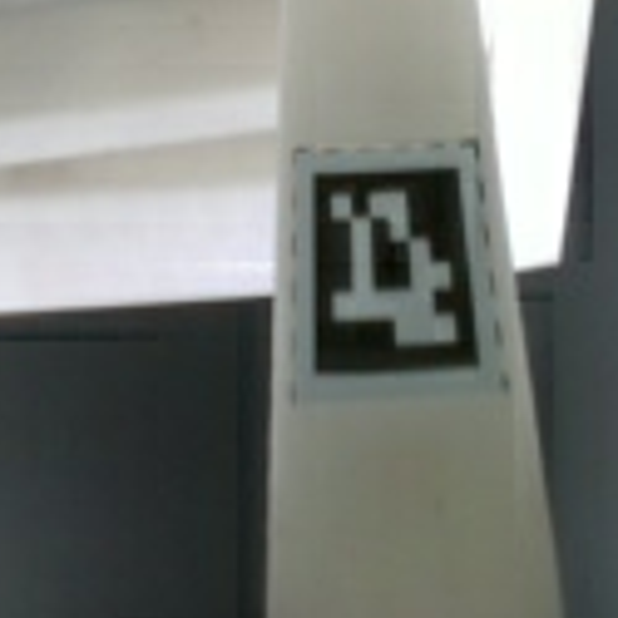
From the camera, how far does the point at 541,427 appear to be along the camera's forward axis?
0.836 feet

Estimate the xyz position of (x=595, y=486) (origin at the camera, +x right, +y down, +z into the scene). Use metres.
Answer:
(0.100, 0.035, 0.266)

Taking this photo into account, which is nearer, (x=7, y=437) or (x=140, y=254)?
(x=140, y=254)

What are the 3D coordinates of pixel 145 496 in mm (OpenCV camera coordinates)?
(-55, 36, 271)

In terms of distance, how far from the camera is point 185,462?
0.263 meters

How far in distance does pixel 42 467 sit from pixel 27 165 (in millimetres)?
101

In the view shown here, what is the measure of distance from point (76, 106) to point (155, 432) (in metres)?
0.091

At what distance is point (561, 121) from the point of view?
17.1 cm

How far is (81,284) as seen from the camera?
0.192 meters

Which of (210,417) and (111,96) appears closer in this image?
(111,96)

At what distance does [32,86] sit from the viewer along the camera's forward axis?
0.185m

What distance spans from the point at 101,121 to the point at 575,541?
0.189m

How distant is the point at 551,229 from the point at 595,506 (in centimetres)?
10.9

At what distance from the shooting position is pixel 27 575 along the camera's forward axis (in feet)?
0.953

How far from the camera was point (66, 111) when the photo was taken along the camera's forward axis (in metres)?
0.181

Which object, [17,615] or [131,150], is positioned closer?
[131,150]

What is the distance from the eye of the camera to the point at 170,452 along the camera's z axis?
262 millimetres

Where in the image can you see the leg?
(388, 46)
